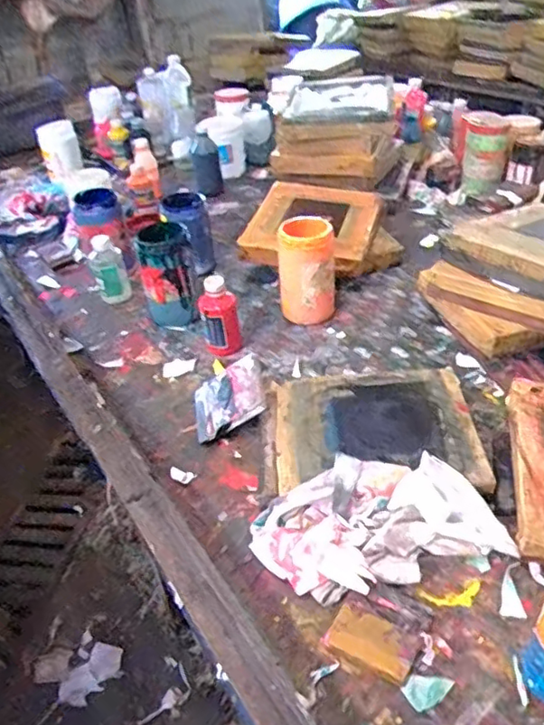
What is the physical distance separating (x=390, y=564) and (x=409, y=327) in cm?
50.8

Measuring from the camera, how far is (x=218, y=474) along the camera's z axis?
0.819 m

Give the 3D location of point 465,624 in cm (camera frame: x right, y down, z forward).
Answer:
(20.3, 27.4, 60.7)

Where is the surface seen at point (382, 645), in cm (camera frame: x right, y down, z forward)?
(11.2, 28.6, 58.7)

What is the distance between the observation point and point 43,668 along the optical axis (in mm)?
1583

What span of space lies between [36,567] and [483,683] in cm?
162.8

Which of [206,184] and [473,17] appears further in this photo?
[473,17]

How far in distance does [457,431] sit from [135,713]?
120.1 cm

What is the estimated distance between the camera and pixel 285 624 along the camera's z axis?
638 mm

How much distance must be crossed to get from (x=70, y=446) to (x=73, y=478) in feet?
0.455

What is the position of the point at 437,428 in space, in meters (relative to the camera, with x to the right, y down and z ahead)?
(0.222, 0.088, 0.789)

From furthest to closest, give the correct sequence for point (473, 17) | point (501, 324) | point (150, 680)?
1. point (473, 17)
2. point (150, 680)
3. point (501, 324)

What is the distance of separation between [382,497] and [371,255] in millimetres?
678

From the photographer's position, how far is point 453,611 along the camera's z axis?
2.029 feet

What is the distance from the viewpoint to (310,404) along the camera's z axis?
0.842 m

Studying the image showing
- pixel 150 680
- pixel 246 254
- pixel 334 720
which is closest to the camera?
pixel 334 720

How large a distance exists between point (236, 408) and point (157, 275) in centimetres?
34.2

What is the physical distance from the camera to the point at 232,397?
0.876m

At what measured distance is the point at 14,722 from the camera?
4.946ft

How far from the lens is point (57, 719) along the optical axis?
150.7 cm

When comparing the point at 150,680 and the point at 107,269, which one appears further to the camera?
the point at 150,680

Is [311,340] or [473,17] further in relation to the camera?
[473,17]

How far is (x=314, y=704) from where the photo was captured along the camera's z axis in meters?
0.581
